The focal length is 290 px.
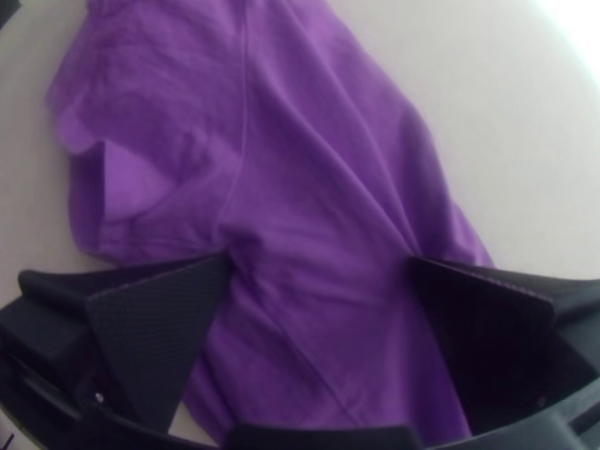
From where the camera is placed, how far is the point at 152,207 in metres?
0.110

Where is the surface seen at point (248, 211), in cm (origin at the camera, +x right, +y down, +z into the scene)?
(-1.9, -0.5, 10.6)

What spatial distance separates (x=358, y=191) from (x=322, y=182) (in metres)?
0.014

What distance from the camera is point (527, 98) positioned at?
125mm

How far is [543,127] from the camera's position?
0.402 ft

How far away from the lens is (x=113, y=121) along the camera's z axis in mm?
108

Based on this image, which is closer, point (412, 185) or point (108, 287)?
point (108, 287)

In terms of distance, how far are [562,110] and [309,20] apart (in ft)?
0.593

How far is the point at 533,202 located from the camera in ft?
0.392

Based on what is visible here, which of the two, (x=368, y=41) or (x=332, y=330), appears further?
(x=368, y=41)

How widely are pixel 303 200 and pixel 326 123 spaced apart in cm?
3.0

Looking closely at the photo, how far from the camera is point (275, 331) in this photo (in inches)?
4.19

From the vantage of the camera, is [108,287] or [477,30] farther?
[477,30]

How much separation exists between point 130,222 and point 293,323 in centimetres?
8.2

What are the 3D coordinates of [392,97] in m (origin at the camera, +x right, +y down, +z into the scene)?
(0.037, -0.051, 0.102)

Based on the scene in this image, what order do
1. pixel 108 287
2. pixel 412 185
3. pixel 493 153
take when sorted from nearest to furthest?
pixel 108 287 < pixel 412 185 < pixel 493 153

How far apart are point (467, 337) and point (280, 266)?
6.8cm

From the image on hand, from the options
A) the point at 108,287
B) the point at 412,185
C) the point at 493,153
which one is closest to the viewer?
the point at 108,287

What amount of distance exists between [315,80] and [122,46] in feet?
0.333

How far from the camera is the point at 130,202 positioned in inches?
4.32

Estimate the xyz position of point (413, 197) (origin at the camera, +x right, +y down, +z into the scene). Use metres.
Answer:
(0.043, -0.010, 0.102)

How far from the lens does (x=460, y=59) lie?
0.426ft

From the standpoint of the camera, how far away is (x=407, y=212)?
103 mm
